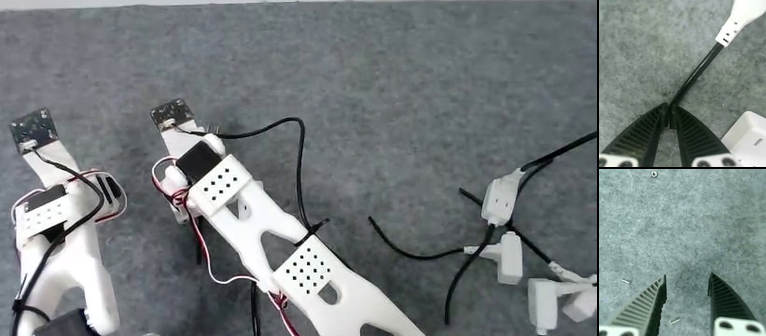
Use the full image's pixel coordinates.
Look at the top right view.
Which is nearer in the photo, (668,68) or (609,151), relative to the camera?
(609,151)

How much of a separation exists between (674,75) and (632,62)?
30mm

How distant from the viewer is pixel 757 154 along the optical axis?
0.099m

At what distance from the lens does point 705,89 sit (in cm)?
10.9

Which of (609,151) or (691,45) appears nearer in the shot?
(609,151)

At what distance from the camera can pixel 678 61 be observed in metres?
0.104

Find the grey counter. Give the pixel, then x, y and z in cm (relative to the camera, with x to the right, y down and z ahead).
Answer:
[619,52], at (-4.2, -2.1, 10.4)

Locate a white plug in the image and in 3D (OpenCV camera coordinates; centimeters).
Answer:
(742, 15), at (3.4, -3.9, 9.0)

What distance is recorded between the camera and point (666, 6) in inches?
3.72

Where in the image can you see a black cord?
(698, 71)

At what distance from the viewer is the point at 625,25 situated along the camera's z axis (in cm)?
9.9

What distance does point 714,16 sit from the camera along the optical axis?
0.095 m

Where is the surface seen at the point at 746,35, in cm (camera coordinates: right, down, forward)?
(3.9, -3.0, 9.7)

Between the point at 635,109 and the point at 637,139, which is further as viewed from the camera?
the point at 635,109

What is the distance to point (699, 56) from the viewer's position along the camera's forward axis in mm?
102

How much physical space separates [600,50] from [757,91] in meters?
0.109

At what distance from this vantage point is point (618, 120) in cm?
12.0

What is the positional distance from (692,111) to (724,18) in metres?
0.065

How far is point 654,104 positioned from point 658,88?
1.3 centimetres

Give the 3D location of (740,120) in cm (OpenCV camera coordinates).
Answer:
(4.0, 2.6, 11.0)
